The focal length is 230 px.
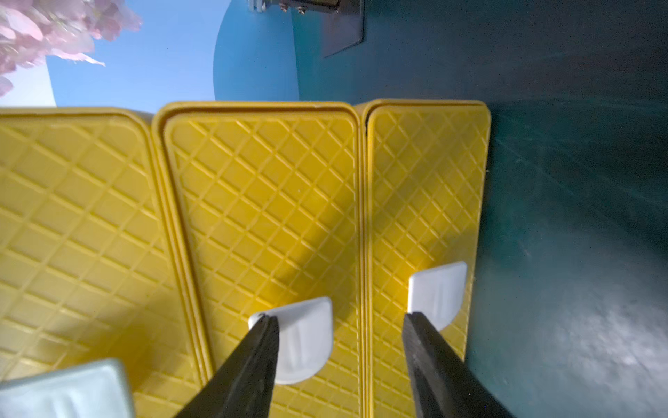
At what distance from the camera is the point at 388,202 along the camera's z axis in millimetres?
107

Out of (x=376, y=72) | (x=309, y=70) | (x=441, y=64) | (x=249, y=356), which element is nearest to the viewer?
(x=249, y=356)

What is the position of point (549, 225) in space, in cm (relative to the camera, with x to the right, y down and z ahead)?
(9.8, 1.1, 10.6)

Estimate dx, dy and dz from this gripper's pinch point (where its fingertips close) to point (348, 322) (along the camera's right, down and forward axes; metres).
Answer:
(0.003, 0.005, 0.020)

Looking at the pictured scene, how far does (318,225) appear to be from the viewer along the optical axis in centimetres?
9.9

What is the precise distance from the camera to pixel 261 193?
0.290ft

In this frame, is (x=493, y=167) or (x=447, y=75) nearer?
(x=493, y=167)

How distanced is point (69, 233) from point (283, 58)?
1.988 ft

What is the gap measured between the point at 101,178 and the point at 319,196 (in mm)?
70

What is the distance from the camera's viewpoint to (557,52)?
97 mm

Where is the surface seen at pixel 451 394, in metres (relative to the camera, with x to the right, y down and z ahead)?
(0.030, 0.046, 0.059)

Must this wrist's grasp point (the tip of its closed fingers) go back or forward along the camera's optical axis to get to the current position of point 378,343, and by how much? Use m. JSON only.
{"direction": "forward", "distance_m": 0.029}

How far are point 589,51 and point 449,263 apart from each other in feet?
0.325

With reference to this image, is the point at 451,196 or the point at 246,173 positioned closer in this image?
the point at 246,173

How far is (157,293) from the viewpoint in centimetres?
8.4

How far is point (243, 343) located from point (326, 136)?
0.238ft

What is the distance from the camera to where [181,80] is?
56.7 centimetres

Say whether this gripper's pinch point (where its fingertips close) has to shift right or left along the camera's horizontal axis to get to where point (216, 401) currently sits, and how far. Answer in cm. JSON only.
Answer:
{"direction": "left", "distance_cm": 3.3}

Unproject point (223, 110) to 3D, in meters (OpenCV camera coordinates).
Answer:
(-0.037, -0.028, 0.079)

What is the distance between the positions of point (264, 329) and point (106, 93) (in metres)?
0.724

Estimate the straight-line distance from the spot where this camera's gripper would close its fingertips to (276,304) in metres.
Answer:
0.031

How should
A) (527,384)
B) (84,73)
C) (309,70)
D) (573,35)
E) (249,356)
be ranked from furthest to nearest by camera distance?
1. (84,73)
2. (309,70)
3. (527,384)
4. (573,35)
5. (249,356)

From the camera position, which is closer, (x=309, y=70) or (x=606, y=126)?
(x=606, y=126)

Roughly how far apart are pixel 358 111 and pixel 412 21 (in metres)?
0.128

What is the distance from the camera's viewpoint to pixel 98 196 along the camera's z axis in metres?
0.073

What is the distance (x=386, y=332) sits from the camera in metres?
0.123

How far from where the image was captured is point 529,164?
11.1cm
